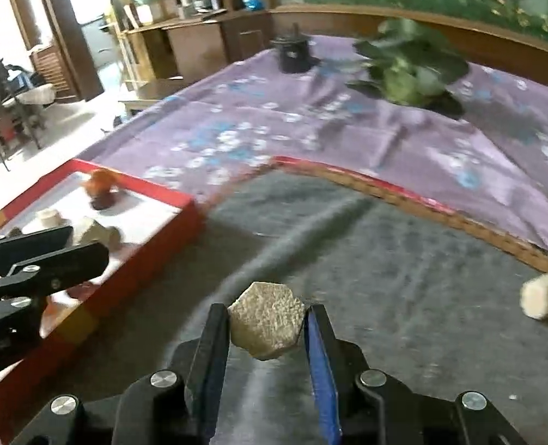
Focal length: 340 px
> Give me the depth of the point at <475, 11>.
about 90.2 centimeters
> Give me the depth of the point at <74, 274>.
about 13.5 centimeters
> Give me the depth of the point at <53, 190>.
about 38.0 centimeters
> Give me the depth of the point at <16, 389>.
about 15.8 centimeters
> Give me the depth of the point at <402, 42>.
about 34.4 centimeters
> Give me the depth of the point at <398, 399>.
about 6.6 centimeters
